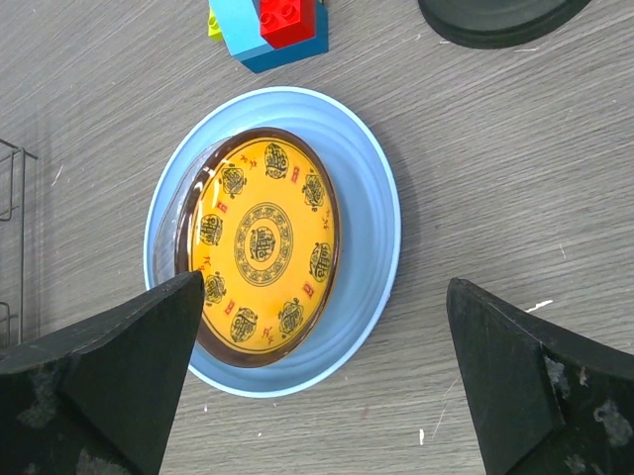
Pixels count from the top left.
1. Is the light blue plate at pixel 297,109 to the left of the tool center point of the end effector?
yes
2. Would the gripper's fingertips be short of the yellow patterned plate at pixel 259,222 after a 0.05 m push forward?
yes
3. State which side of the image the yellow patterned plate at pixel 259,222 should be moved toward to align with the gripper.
right
